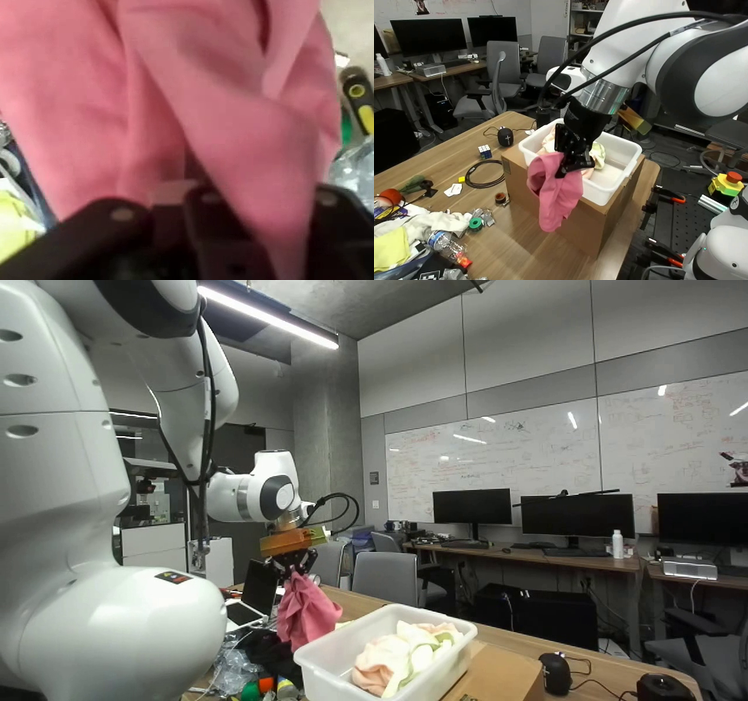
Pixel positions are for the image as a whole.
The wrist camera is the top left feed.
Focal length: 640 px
The camera depth at pixel [184, 13] is 0.15 m.
Pixel [153, 262] is at a depth of 0.12 m.
Measured from the camera, the farther of pixel [76, 120] and pixel [153, 232] is pixel [76, 120].
The distance between the lens and pixel [202, 222] is 0.12 m.
By my estimate, pixel [134, 228] is 0.12 m from the camera.
The distance between the lens and pixel [342, 26] is 0.66 m.
